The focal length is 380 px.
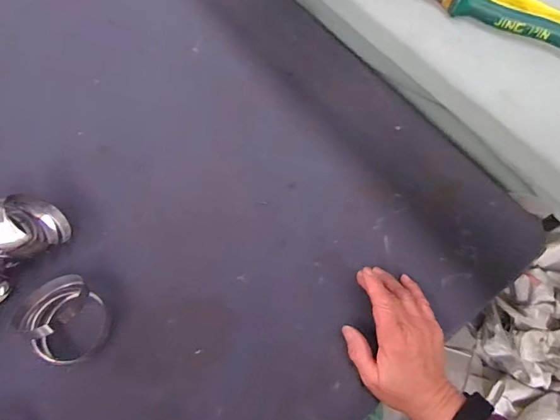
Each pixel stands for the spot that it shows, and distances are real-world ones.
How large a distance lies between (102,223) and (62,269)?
0.064m

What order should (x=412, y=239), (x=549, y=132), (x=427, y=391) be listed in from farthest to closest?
(x=412, y=239) > (x=427, y=391) > (x=549, y=132)

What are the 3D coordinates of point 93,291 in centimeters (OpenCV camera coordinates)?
(-19.3, 8.5, 39.9)

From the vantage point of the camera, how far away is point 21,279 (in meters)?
0.411

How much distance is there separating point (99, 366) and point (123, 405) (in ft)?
0.147

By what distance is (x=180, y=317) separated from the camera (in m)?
0.406

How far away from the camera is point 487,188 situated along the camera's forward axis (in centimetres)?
49.2

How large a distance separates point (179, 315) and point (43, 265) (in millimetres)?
157

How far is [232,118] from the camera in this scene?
1.780ft

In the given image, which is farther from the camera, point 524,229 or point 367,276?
point 524,229

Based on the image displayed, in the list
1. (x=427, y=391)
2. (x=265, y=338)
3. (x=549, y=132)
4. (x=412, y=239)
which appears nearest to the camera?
(x=549, y=132)

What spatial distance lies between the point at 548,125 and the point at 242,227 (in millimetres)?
318

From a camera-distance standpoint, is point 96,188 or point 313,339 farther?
point 96,188

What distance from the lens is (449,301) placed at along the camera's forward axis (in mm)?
420

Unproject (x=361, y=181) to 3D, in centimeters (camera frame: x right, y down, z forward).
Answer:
(10.5, -3.6, 50.0)

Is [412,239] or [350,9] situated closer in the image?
[350,9]

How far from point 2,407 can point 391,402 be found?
1.183ft

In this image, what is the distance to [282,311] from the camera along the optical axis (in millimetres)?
417

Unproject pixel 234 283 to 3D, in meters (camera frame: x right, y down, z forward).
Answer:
(-0.051, 0.082, 0.430)

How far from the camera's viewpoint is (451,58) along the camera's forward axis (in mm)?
348

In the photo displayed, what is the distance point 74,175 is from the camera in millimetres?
473

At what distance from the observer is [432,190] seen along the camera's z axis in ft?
1.617

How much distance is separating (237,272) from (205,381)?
116mm
